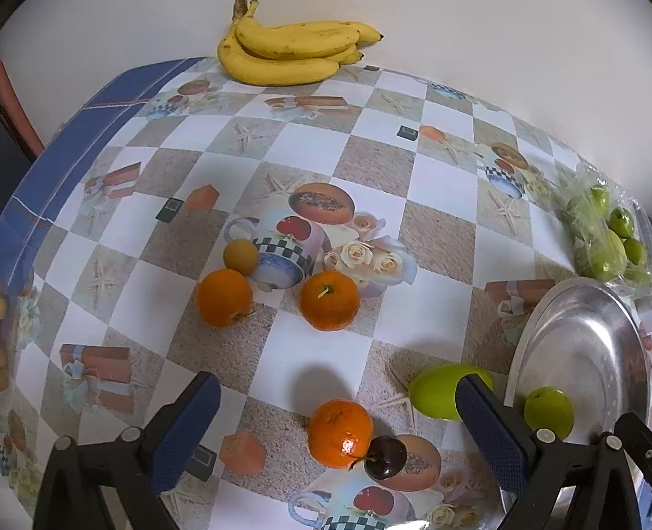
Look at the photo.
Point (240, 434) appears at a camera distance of 152 millimeters.
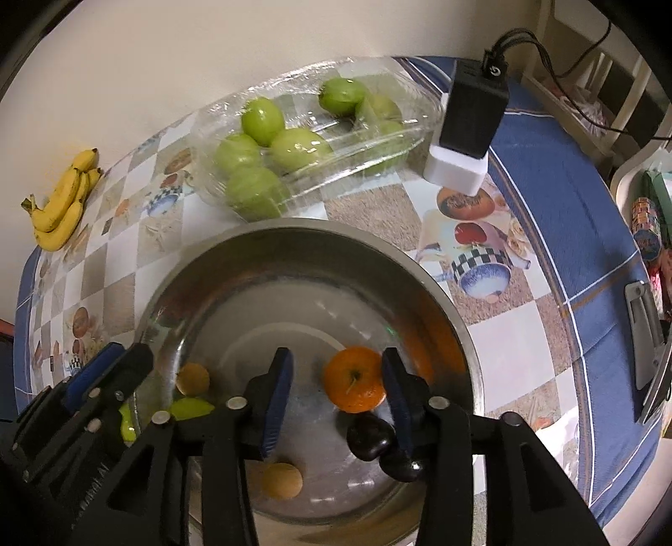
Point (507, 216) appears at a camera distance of 174 millimeters.
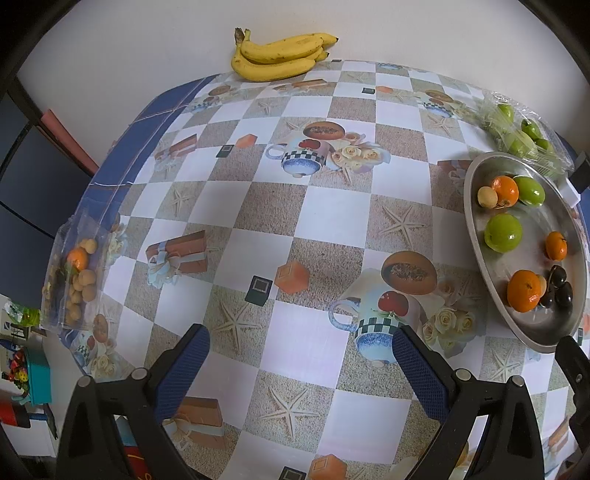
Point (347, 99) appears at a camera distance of 278 millimeters.
